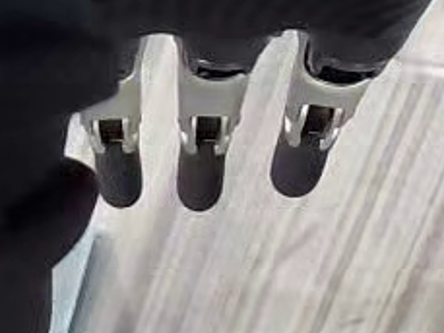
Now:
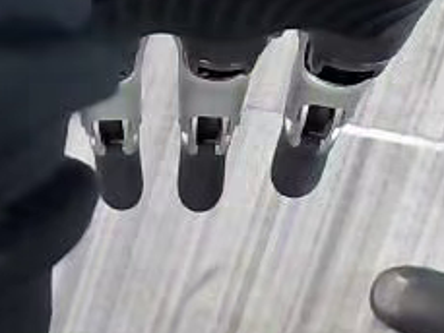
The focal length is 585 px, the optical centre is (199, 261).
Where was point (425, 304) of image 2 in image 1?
out of view
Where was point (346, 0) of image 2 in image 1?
on the gripper
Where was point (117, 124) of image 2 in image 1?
on the gripper
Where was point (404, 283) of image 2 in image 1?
out of view
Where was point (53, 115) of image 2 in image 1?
on the gripper
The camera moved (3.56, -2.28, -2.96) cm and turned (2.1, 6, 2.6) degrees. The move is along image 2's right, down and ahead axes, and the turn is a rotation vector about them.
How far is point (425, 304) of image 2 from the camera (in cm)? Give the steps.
In image 1: out of view, so can't triangulate
Estimated depth ≈ 53.8 cm
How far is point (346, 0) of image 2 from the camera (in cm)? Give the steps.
In image 1: it moves with the camera, so can't triangulate
Estimated depth ≈ 7.6 cm
